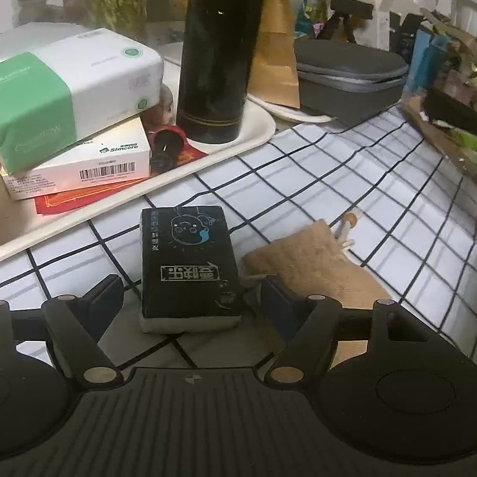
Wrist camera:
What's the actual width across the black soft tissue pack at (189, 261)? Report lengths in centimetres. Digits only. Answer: 4.9
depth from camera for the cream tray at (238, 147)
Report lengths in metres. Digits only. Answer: 0.268
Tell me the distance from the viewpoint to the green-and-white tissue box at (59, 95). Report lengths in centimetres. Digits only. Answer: 17.4
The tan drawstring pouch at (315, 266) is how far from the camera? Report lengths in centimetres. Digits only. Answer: 17.7
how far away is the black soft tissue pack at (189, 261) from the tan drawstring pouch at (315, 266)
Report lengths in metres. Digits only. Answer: 0.077
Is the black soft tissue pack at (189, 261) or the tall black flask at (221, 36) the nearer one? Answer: black soft tissue pack
